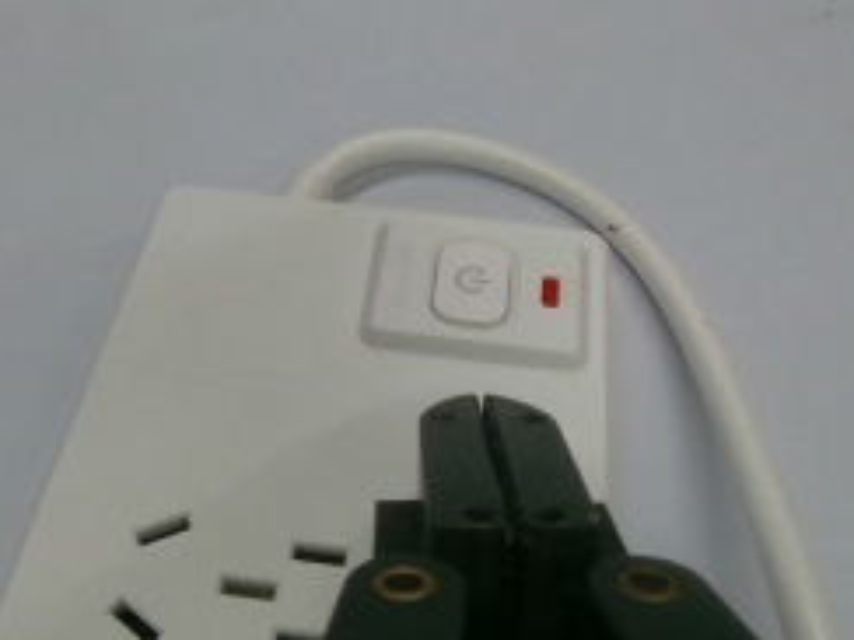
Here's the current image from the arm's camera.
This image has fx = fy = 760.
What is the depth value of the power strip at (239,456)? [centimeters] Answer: 11.8 cm
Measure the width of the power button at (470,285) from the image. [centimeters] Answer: 1.3 cm
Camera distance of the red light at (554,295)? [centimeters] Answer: 13.3 cm
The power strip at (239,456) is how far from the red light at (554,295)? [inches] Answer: 2.4 in
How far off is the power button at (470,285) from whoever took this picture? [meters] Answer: 0.132 m
